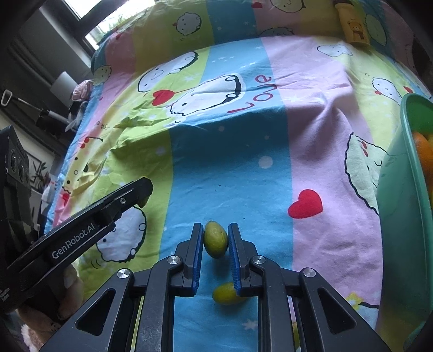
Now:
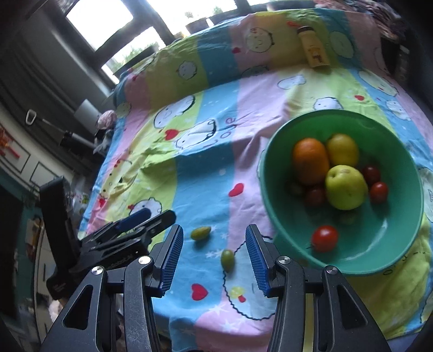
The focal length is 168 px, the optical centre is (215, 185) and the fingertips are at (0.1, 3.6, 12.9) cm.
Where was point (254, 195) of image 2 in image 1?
[352, 223]
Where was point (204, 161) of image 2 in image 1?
[228, 138]
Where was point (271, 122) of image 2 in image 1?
[343, 90]
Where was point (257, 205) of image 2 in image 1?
[361, 246]
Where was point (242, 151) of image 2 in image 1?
[307, 128]
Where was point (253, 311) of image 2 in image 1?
out of view
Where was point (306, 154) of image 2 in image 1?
[429, 159]
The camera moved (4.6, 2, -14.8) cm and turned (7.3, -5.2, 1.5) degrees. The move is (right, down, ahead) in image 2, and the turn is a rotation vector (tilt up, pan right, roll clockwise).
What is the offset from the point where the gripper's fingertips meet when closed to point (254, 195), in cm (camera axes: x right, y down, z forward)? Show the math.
Match in image 1: (352, 223)
Lens distortion: too large to triangulate
Depth ~ 21.7 cm
Right of the camera ~ 5.2 cm
Down from the camera ~ 1.3 cm
From the fingertips = (right, down, depth) - fingertips = (5.2, 1.3, 21.7) - (0.1, 3.6, 12.9) = (5.1, -2.3, 8.8) cm
Between the fingers? no
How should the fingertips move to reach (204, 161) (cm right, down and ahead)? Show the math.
Match in image 1: (228, 138)
Lens distortion: small
Without the rotation = (228, 138) rotated by (-7.3, 5.2, -1.5) degrees = (242, 160)
Shift in x = 242 - 204 = 38 px
Pixels from centre = 242 - 215 = 27 px
Depth = (focal length * move right - pixels from centre * move ahead) / shift = (168 * 4.6 - 27 * (-14.8)) / 38 = (772.8 - (-399.6)) / 38 = 1172.4 / 38 = 30.9 cm
Right of the camera = (x - centre x) * depth / focal length = (204 - 215) * 30.9 / 168 = -2.0 cm
Down from the camera = (y - centre y) * depth / focal length = (161 - 185) * 30.9 / 168 = -4.4 cm
From the fingertips = (right, down, depth) - fingertips = (-2.0, -4.4, 30.9) - (0.1, 3.6, 12.9) = (-2.1, -8.0, 18.0) cm
Between the fingers? no
